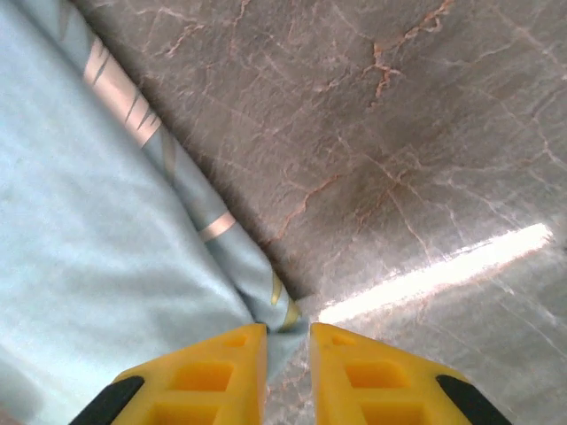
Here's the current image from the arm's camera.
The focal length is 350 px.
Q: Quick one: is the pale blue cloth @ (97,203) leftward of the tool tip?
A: Yes.
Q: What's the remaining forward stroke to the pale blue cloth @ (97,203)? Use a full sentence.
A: Looking down the gripper's axis, the fingertips are behind the pale blue cloth @ (97,203) by 4 cm.
